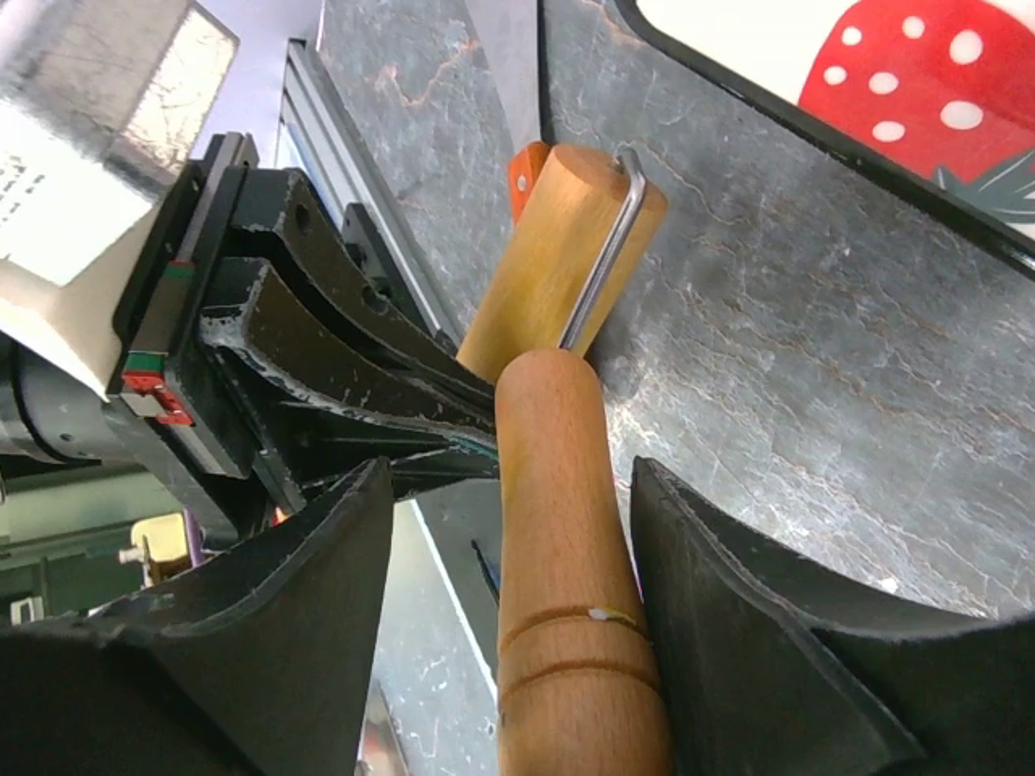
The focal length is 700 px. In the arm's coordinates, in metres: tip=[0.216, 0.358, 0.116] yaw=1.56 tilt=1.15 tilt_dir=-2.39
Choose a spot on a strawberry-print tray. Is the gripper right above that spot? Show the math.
Strawberry-print tray: at (1013, 109)
Going straight down, the gripper lands at: (605, 453)
Offset right in the picture ≈ 0.045 m
Offset up in the picture ≈ 0.077 m
Picture right, in the arm's axes = (cos(yaw), sin(yaw)) = (cos(1.56), sin(1.56)) = (0.011, 1.000)
Picture up, in the arm's axes = (-sin(yaw), cos(yaw)) = (-1.000, 0.011)
Move = offset right × picture right + offset up × picture up = 0.045 × (0.011, 1.000) + 0.077 × (-1.000, 0.011) = (-0.077, 0.046) m
New position = tip + move = (0.216, 0.358) + (-0.077, 0.046) = (0.139, 0.404) m
Length of the move = √((-0.077)² + 0.046²) = 0.090 m
Lined up (within 0.02 m)? 0.090 ≥ 0.02, so no
